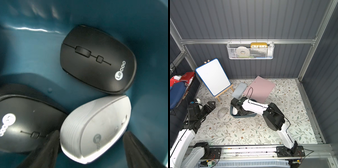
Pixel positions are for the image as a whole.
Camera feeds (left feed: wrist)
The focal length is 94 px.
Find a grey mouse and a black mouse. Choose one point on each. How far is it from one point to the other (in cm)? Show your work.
Grey mouse: at (96, 130), depth: about 8.7 cm
Black mouse: at (20, 123), depth: about 8.6 cm
Offset in the image plane: about 6.9 cm
Depth offset = 8.7 - 8.6 = 0.1 cm
Distance = sqrt(offset in the image plane^2 + depth offset^2) = sqrt(6.9^2 + 0.1^2) = 6.9 cm
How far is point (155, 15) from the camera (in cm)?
8.0
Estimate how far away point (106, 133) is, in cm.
9.4
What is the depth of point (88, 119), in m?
0.085
